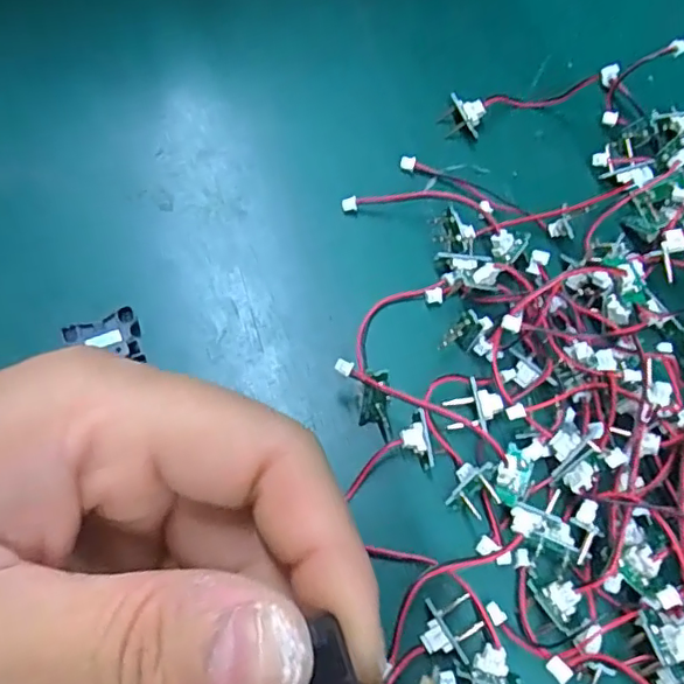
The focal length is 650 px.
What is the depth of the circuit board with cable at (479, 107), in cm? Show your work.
Opposite edges: (442, 118), (610, 87)
True size ≈ 5.9 cm
Apparent size = √((610 - 442)² + (118 - 87)²) = 171 px
Depth = focal length · true size / apparent size = 650 · 5.9 / 171 = 22.4 cm
